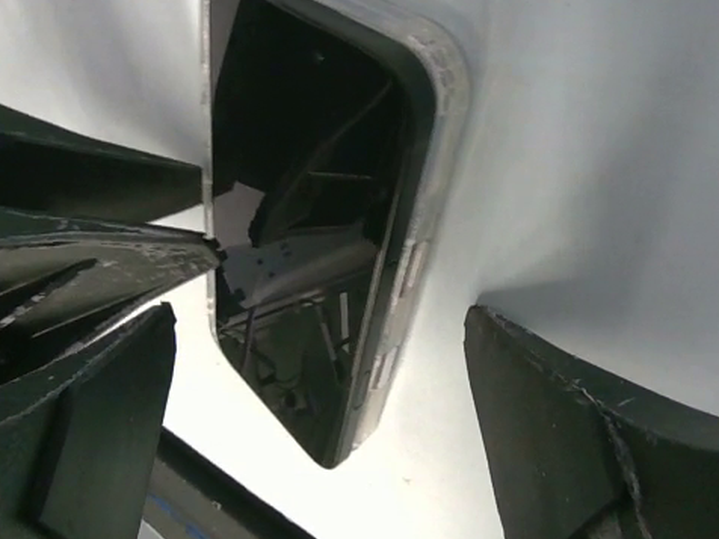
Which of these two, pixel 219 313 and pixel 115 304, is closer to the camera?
pixel 115 304

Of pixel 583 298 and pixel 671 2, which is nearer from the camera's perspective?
pixel 671 2

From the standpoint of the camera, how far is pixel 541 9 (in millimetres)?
107

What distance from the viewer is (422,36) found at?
0.385ft

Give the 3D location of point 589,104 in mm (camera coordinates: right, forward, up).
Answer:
(42, 110, 30)

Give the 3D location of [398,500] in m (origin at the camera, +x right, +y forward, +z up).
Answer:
(0.014, 0.221, -0.085)

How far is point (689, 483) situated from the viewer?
0.200 feet

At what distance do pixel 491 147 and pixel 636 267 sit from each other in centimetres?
3.8

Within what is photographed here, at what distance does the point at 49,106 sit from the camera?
0.829 ft

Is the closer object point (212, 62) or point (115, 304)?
point (212, 62)

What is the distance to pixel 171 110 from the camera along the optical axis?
0.195 m

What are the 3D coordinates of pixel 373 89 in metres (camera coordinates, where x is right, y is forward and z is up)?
(0.003, 0.117, 0.036)

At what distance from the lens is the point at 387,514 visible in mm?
231

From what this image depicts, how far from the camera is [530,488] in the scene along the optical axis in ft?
0.351

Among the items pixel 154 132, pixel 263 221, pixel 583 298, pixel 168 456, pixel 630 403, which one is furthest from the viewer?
pixel 168 456

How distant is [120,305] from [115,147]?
0.166ft

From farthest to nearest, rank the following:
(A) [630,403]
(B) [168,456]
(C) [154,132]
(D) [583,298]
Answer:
(B) [168,456] → (C) [154,132] → (D) [583,298] → (A) [630,403]

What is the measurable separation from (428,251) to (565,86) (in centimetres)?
5.3

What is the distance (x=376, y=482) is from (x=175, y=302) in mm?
116

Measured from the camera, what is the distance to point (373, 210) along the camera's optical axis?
13.3cm

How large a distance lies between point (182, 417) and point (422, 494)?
17.0cm

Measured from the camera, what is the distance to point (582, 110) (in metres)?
0.111

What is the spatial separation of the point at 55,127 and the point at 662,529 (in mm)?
184
